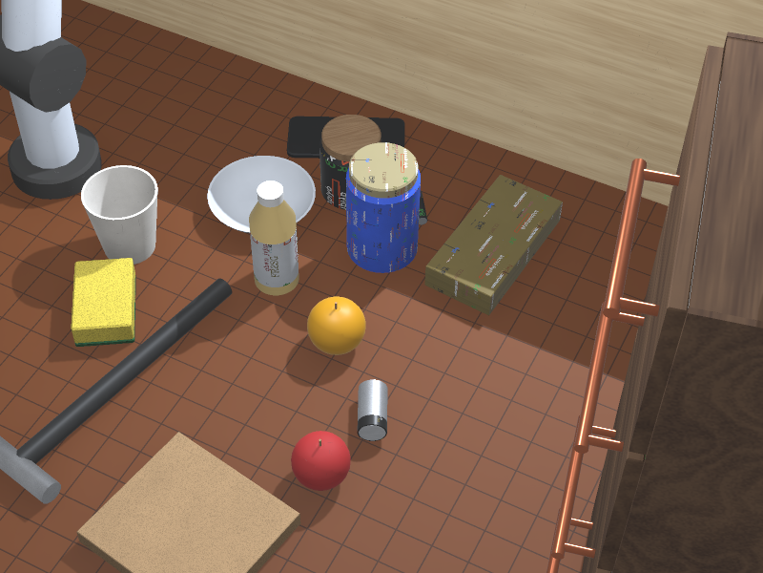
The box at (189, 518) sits 1.41 metres from the camera.
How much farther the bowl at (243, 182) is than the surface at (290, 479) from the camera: 0.28 metres.
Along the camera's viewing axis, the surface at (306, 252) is 1.68 metres out.
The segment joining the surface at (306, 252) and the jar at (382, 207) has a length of 0.16 metres.
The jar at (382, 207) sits 1.56 metres from the camera.
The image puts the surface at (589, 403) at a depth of 1.03 metres.
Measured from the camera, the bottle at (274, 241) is 1.56 metres away.
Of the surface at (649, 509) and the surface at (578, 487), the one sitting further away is the surface at (578, 487).
